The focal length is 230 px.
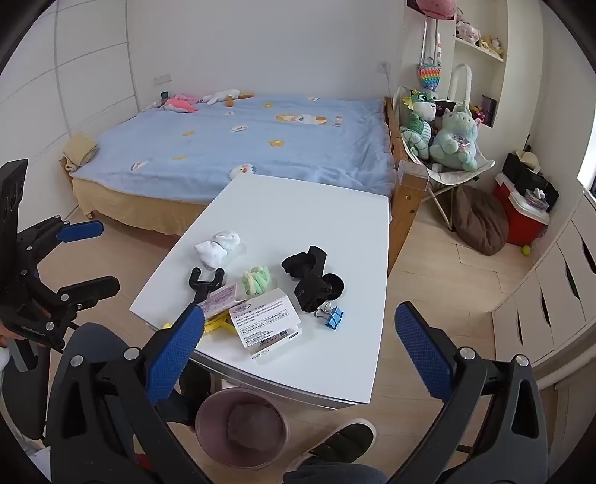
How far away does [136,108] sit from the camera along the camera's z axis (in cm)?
164.8

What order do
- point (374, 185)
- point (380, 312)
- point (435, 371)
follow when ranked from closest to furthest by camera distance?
point (435, 371) < point (380, 312) < point (374, 185)

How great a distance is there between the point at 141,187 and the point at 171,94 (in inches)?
60.14

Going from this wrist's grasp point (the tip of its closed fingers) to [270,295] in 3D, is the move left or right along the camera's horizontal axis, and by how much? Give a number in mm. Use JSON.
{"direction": "left", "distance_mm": 32}

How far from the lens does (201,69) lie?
133.6 centimetres

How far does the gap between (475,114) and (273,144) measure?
49.24 inches

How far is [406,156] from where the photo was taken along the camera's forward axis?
0.55 metres

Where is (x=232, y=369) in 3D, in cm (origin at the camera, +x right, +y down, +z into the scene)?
(-7.9, 15.5, 23.9)

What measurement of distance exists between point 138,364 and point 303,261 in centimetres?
24.7

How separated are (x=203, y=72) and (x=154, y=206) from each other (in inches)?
54.72

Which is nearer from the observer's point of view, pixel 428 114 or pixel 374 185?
pixel 374 185

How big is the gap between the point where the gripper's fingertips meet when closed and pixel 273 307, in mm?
109

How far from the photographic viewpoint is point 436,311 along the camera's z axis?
76.1 cm

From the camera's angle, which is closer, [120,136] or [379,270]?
[379,270]

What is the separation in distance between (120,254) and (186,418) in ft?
3.23

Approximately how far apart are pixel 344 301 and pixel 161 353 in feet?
0.82

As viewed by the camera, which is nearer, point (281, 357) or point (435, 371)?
point (435, 371)

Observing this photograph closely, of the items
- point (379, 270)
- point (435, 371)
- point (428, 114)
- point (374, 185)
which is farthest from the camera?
point (428, 114)

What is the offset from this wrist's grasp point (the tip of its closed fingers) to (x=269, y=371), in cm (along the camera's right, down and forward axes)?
(-3.3, 10.8, 9.5)

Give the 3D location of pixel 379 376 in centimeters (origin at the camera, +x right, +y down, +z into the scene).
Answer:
(26.3, 43.6, 61.5)

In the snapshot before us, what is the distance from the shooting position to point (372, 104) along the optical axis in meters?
1.16

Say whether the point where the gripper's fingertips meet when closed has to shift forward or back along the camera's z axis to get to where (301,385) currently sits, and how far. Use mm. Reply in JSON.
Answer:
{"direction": "forward", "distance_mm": 83}

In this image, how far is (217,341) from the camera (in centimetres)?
24.7

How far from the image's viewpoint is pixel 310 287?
0.27m

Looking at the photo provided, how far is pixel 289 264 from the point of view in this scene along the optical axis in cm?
29.8

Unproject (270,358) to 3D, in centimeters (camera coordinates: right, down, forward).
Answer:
(-3.1, 13.3, 23.4)

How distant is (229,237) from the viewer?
12.72 inches
